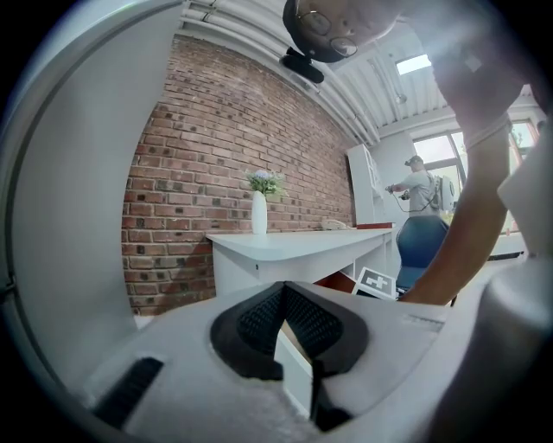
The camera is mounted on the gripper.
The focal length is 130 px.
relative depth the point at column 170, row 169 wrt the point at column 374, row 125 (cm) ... -156
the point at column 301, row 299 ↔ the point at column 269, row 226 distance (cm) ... 76
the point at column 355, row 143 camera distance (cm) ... 227
